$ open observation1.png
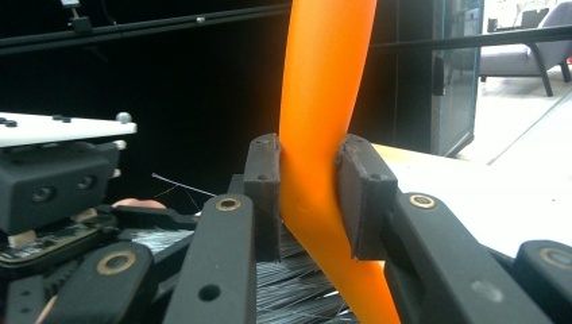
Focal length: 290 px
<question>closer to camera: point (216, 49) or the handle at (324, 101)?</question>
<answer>The handle at (324, 101).</answer>
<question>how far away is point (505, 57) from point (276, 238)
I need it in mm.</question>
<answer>3717 mm.</answer>
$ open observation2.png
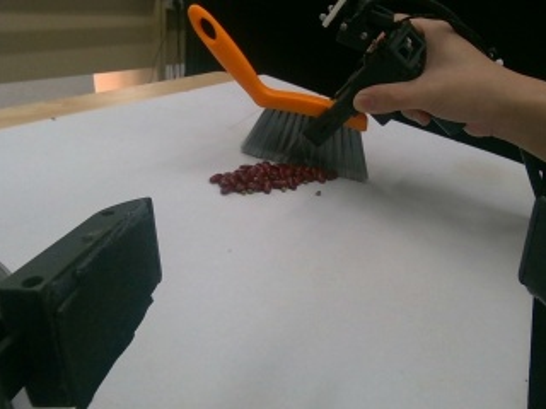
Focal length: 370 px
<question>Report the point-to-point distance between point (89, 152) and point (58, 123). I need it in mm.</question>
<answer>82 mm.</answer>
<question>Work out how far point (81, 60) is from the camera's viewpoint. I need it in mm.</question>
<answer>1548 mm.</answer>
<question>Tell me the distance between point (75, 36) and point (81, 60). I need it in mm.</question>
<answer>93 mm.</answer>
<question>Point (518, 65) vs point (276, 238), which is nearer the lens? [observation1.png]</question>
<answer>Point (276, 238).</answer>
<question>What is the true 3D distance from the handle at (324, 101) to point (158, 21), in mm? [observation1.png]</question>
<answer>1083 mm.</answer>
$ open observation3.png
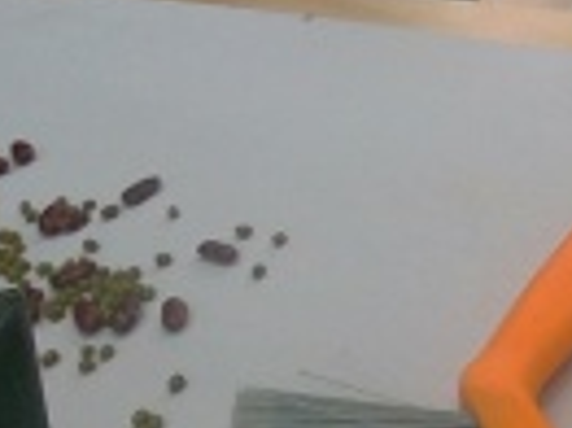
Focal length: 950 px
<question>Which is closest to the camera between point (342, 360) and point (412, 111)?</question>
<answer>Point (342, 360).</answer>
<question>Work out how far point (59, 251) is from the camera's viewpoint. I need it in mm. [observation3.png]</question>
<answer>347 mm.</answer>
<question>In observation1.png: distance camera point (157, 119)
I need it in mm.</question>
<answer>1083 mm.</answer>
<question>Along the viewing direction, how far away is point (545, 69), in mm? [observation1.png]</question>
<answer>2759 mm.</answer>
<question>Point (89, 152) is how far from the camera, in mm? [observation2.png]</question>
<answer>378 mm.</answer>
